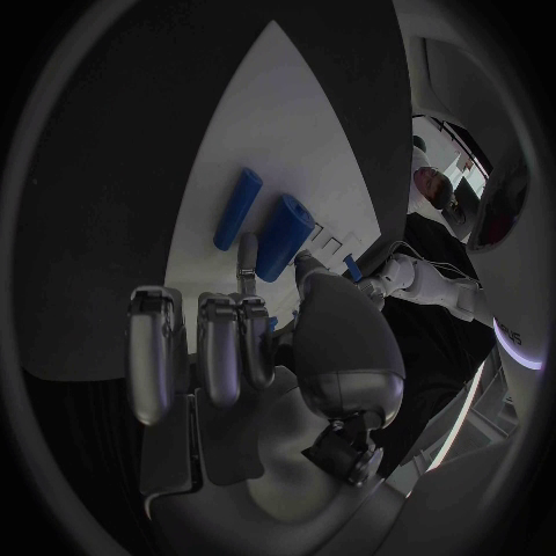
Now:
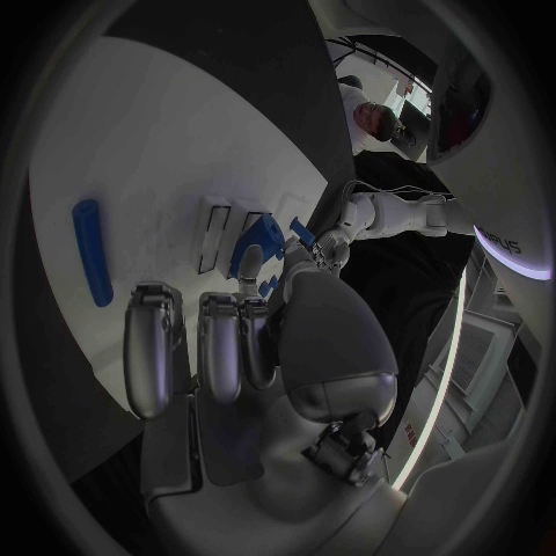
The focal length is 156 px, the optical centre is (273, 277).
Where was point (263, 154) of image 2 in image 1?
[350, 199]
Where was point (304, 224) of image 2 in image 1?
[352, 261]
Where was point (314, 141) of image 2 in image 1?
[382, 200]
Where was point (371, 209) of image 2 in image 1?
[411, 273]
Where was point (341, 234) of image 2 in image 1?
[379, 285]
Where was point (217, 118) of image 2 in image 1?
[337, 165]
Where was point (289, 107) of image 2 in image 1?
[376, 171]
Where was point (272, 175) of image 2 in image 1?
[350, 216]
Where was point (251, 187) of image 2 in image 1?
[335, 218]
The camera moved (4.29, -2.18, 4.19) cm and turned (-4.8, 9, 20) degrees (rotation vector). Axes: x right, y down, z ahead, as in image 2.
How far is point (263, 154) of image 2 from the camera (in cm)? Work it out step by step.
Same point in image 1: (350, 199)
Lens distortion: too large to triangulate
Estimated depth ≈ 12.7 cm
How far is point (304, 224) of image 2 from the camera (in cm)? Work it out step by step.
Same point in image 1: (352, 261)
Lens distortion: too large to triangulate
Estimated depth ≈ 31.9 cm
